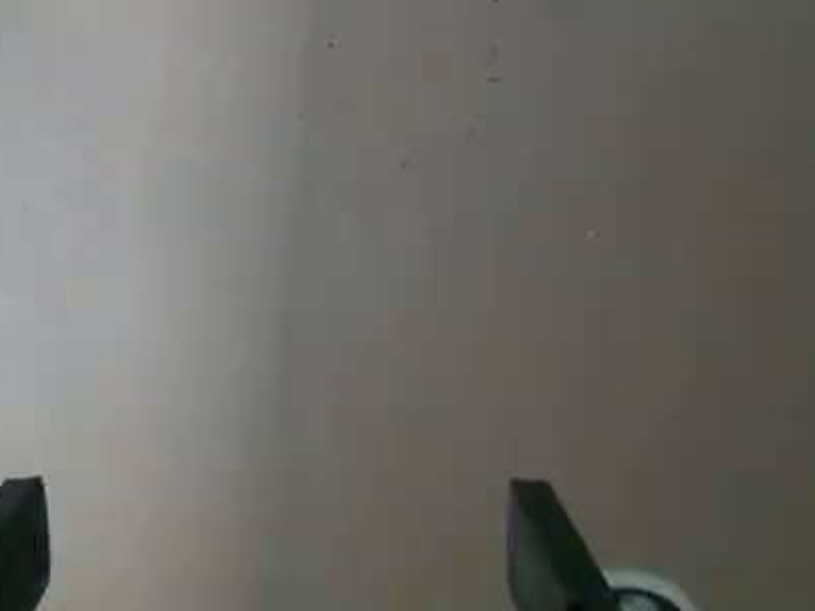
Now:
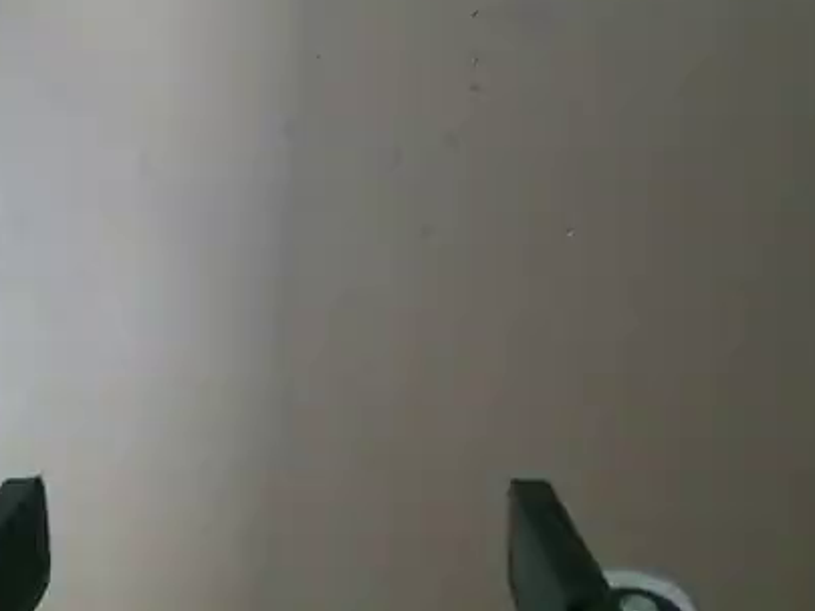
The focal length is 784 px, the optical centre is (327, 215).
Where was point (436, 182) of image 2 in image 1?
[443, 176]
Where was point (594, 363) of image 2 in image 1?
[603, 364]
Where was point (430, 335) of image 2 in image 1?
[435, 333]
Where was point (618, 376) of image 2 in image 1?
[628, 376]
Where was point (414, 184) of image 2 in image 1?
[420, 178]
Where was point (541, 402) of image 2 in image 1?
[548, 402]
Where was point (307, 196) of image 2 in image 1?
[309, 190]
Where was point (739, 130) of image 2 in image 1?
[762, 123]
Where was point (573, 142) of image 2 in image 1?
[587, 135]
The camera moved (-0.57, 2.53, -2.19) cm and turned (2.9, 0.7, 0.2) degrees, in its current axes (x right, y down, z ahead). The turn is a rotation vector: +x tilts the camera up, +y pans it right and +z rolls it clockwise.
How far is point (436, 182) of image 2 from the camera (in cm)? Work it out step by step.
Same point in image 1: (443, 176)
Lens distortion: small
Without the rotation = (443, 176) rotated by (-2.9, -0.7, -0.2) degrees = (433, 215)
Disparity in y = 215 - 182 = 33 px
Pixels from centre = 215 - 215 = 0 px
Depth = (focal length * move down - pixels from centre * move ahead) / disparity = (784 * 2.53 - 0 * (-2.19)) / 33 = (1983.52 - 0) / 33 = 1983.52 / 33 = 60.1 cm
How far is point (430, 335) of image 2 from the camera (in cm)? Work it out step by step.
Same point in image 1: (435, 333)
Lens distortion: small
Without the rotation = (435, 333) rotated by (-2.9, -0.7, -0.2) degrees = (427, 373)
Disparity in y = 373 - 335 = 38 px
Pixels from centre = 373 - 215 = 158 px
Depth = (focal length * move down - pixels from centre * move ahead) / disparity = (784 * 2.53 - 158 * (-2.19)) / 38 = (1983.52 - (-346.02)) / 38 = 2329.54 / 38 = 61.3 cm
